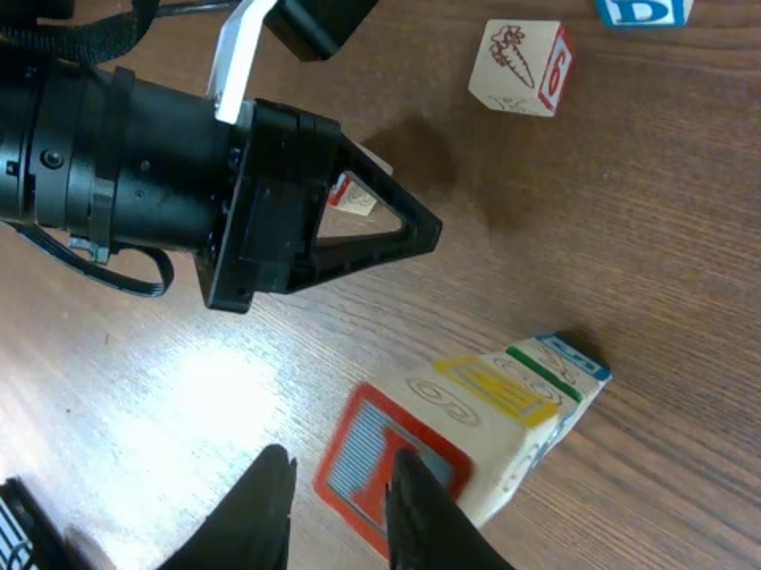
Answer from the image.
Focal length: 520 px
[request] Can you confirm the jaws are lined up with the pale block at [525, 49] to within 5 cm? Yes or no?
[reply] no
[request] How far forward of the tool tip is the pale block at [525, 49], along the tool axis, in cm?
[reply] 15.6 cm
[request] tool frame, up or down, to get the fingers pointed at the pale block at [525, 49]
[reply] up
